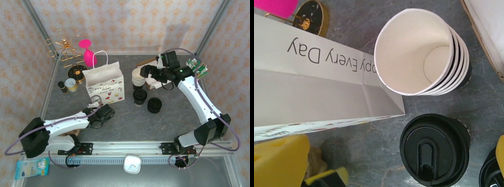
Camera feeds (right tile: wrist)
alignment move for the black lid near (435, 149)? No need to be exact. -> Move 4 cm right and 10 cm down.
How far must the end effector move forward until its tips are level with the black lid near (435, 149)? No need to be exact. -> Looks like 9 cm.
